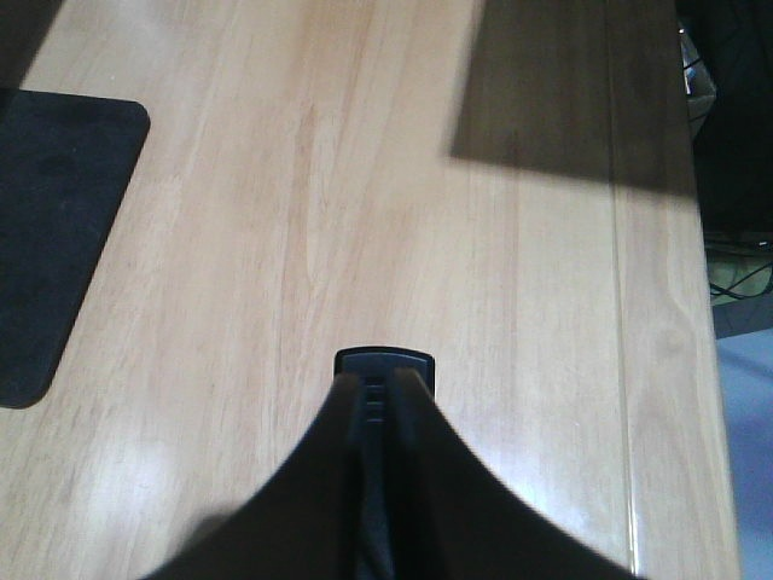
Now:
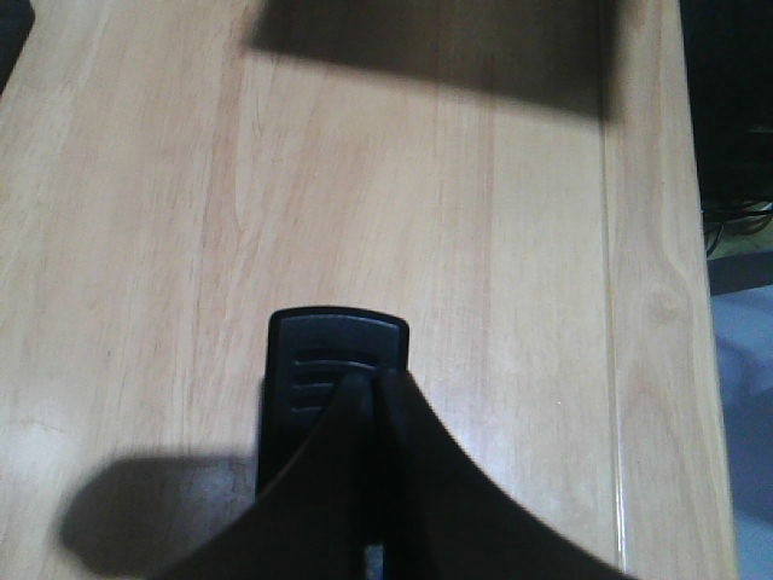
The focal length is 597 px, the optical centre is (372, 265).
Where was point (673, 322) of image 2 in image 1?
[678, 355]
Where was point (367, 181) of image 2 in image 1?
[412, 243]
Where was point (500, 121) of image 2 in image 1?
[523, 188]
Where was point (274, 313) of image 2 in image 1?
[338, 352]
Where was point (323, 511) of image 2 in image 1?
on the gripper
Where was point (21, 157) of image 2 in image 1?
[144, 234]
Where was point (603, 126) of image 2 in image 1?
[614, 188]
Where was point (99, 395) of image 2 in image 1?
[206, 418]
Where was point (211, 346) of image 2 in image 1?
[291, 379]
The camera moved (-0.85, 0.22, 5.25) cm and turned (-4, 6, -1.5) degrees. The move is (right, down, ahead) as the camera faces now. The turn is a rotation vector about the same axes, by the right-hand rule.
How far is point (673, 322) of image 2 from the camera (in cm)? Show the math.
In image 1: (678, 355)
Lens distortion: small
Without the rotation = (678, 355) rotated by (4, -6, 1.5) degrees = (599, 316)
Parallax in x = 599 - 673 = -74 px
Pixels from centre = 599 - 372 = 227 px
Depth = (focal length · move right - pixels from centre · move ahead) / parallax = (597 · (-0.85) - 227 · 5.25) / (-74) = (-507.45 - 1191.75) / (-74) = -1699.2 / (-74) = 23.0 cm
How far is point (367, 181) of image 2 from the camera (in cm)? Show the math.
In image 1: (412, 243)
Lens distortion: small
Without the rotation = (412, 243) rotated by (4, -6, 1.5) degrees = (351, 201)
Parallax in y = 201 - 181 = 20 px
Pixels from centre = 201 - 265 = -64 px
Depth = (focal length · move down - pixels from centre · move ahead) / parallax = (597 · 0.22 - (-64) · 5.25) / 20 = (131.34 - (-336)) / 20 = 467.34 / 20 = 23.4 cm
